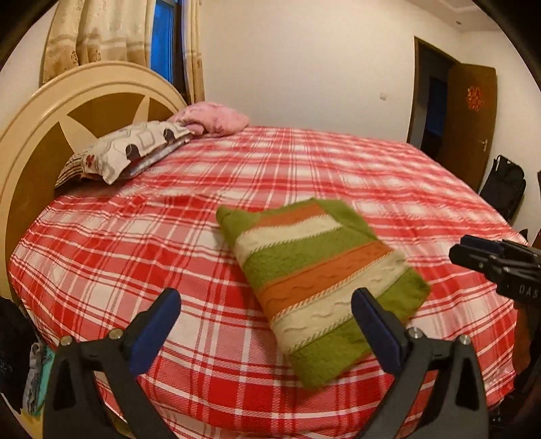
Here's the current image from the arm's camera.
Query: How much distance separates the camera from the spot at pixel (229,67), in millimeters? Leave out the unit.
Result: 1562
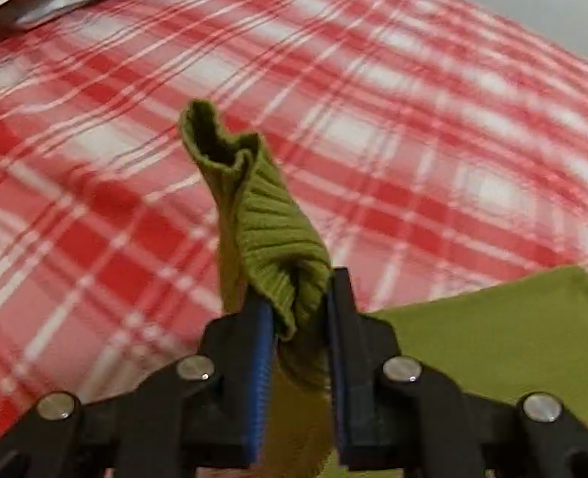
Query: How much distance separates the camera from the spot at pixel (366,14), in millimeters? Leave out the unit.
Result: 710
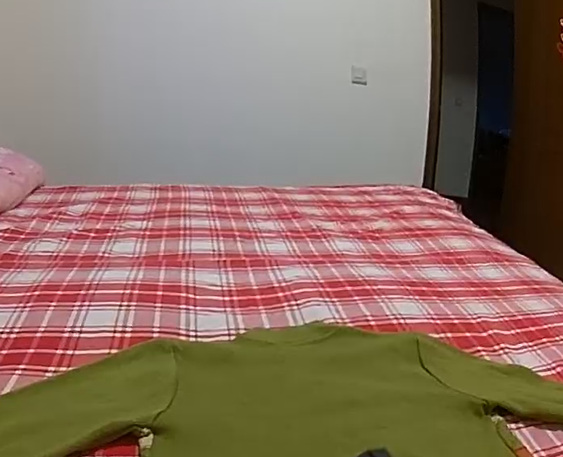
Query: How much distance separates the camera from the spot at pixel (427,401), in millimeters? Leave out the unit.
Result: 521
